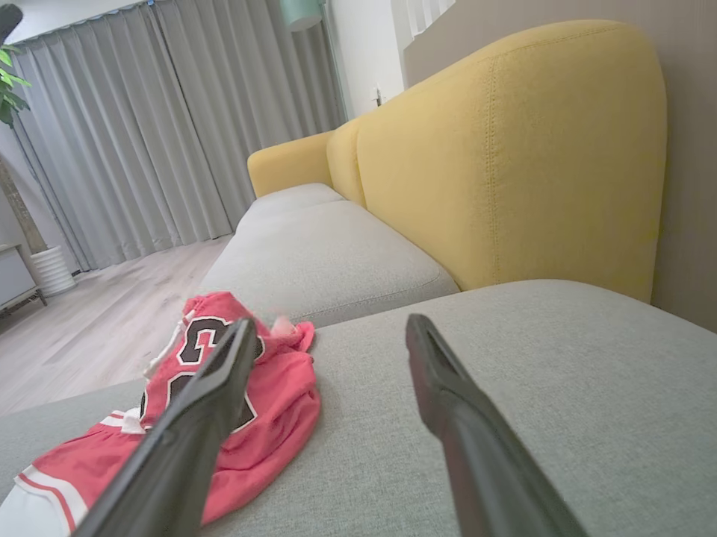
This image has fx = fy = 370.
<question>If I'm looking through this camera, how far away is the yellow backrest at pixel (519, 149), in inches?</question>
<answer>I'd estimate 21.5 inches.</answer>
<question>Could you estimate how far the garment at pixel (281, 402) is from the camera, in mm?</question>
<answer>Close to 265 millimetres.</answer>
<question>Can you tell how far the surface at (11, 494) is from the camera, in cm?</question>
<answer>Looks like 25.0 centimetres.</answer>
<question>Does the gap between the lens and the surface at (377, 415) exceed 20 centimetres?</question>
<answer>Yes.</answer>
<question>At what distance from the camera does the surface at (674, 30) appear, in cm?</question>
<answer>I'd estimate 55.9 centimetres.</answer>
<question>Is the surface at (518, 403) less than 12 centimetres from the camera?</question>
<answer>No.</answer>
